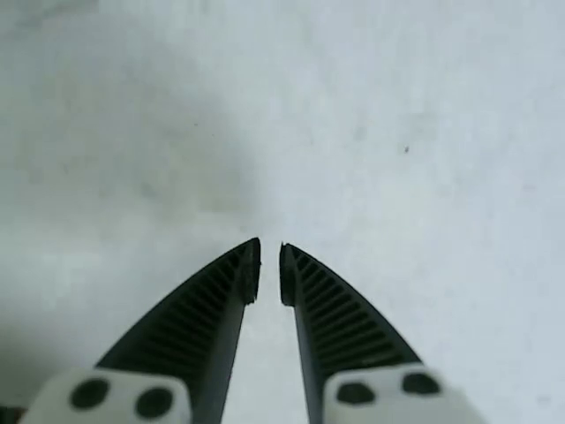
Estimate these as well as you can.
<question>Guess how far the spot at pixel column 103, row 109 is from the lens. Measure in cm. Reply in plain English.</question>
<answer>Approximately 12.9 cm.</answer>
<question>Can you see whether the spot at pixel column 255, row 228 or the spot at pixel column 207, row 318 is farther from the camera? Reply in plain English.</question>
<answer>The spot at pixel column 255, row 228 is deeper.</answer>
<question>closer to camera: the spot at pixel column 39, row 335 or the spot at pixel column 20, row 41? Reply in plain English.</question>
<answer>The spot at pixel column 20, row 41 is closer to the camera.</answer>
<question>distance from camera to the spot at pixel column 288, row 204 in cm? Reply in plain English.</question>
<answer>That's 14.3 cm.</answer>
<question>Tell me how far into the scene the spot at pixel column 52, row 109 sits, measured from the camera. Measure in cm. Reply in plain English.</question>
<answer>The spot at pixel column 52, row 109 sits about 12.8 cm away.</answer>
